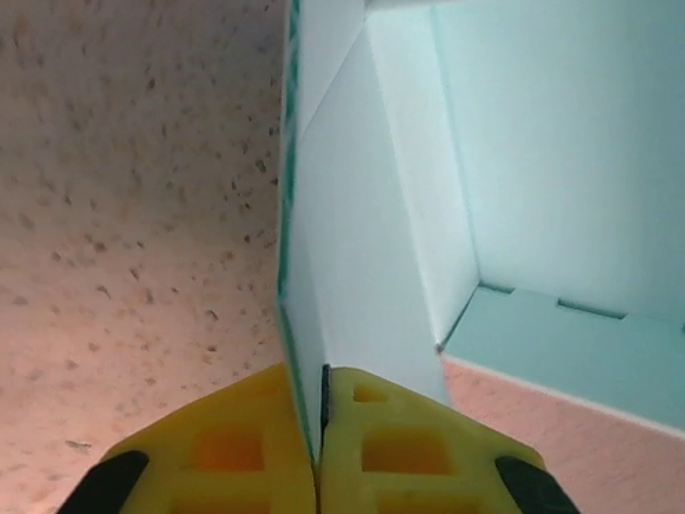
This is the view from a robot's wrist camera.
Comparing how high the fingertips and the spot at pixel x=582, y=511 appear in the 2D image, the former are higher.
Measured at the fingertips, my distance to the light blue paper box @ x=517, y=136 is 5.6 inches.
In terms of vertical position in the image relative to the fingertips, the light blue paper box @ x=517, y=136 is further up.
